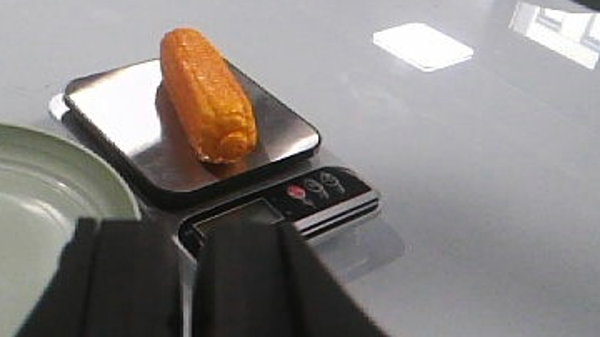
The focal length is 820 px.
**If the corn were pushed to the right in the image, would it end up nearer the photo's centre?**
Yes

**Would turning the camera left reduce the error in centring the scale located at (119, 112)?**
Yes

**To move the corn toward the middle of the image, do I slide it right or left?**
Right

